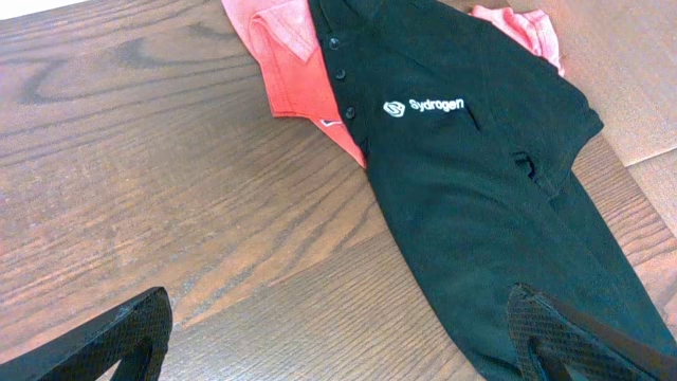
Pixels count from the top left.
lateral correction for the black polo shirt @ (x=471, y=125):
Right.
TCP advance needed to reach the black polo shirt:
280 millimeters.
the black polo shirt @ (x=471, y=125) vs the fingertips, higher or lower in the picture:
Higher.
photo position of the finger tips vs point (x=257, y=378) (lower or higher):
Higher.
